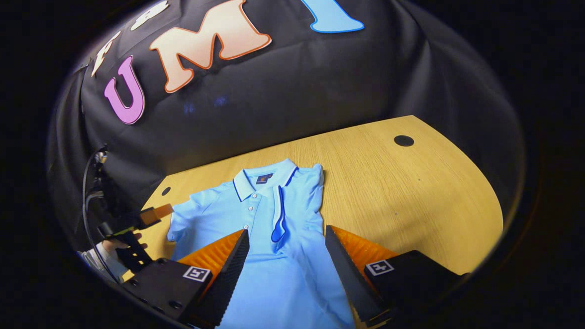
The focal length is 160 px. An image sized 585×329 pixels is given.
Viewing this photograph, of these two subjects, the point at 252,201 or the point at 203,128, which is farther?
the point at 203,128

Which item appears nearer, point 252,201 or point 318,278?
point 318,278

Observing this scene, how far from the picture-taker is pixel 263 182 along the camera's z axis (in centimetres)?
37.1

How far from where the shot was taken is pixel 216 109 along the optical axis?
15.72 inches

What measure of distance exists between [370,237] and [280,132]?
39.2 cm

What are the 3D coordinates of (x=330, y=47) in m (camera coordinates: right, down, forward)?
(0.108, -0.354, 0.306)

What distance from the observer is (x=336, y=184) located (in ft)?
1.011

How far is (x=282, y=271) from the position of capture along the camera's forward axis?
0.633 feet

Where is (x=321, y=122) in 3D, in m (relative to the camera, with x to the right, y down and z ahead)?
(0.087, -0.144, 0.458)

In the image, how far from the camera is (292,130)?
18.48 inches

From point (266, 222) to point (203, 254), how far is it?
0.196 m

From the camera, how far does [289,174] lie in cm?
35.7

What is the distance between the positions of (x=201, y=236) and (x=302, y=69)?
1.707 ft

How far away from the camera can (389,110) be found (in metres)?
0.444

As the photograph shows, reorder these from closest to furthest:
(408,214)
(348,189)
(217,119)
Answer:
(408,214)
(348,189)
(217,119)

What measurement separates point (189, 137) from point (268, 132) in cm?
27.6

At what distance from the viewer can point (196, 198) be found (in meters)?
0.387

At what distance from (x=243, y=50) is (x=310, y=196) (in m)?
0.431

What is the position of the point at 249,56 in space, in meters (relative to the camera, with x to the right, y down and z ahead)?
(-0.107, -0.316, 0.311)

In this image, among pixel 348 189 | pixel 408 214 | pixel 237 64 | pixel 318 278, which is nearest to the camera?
pixel 318 278

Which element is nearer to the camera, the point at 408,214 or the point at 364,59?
the point at 408,214

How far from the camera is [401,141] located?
345 mm

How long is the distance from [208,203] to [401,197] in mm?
436
